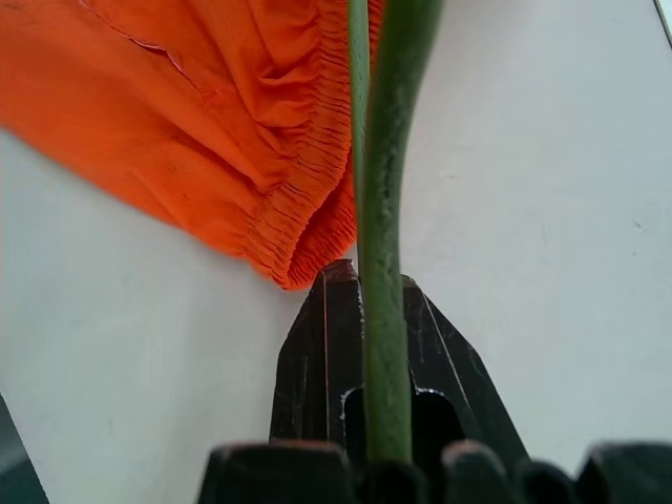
1. Now find how far point <308, 171> is from the shorts near <242, 116>. Use a full sentence.
A string stretched from the shorts near <242, 116> to point <308, 171> would measure 3.0 centimetres.
2. What's the distance to the shorts near <242, 116> from the camera position? Use a full sentence.
The shorts near <242, 116> has a depth from the camera of 13.0 centimetres.
3. Point <184, 90> is how far from point <114, 434>? Use a full sentence.
A straight line from point <114, 434> to point <184, 90> would be 12.1 centimetres long.
4. What is the Euclidean distance between point <239, 211> and point <104, 275>? Use a full sentence.
The vector from point <239, 211> to point <104, 275> has a length of 6.4 centimetres.
5. What's the z-distance of point <239, 211> from the camera? Use a full sentence.
Point <239, 211> appears at a camera distance of 12.7 centimetres.
6. What is the depth value of point <104, 275>? Use a full sentence.
Looking through the camera, point <104, 275> is about 15.1 centimetres away.
7. Which is the closer of the two, point <308, 171> or point <114, 434>? Use a full sentence.
Looking at point <308, 171> and point <114, 434>, the camera sits closer to point <308, 171>.
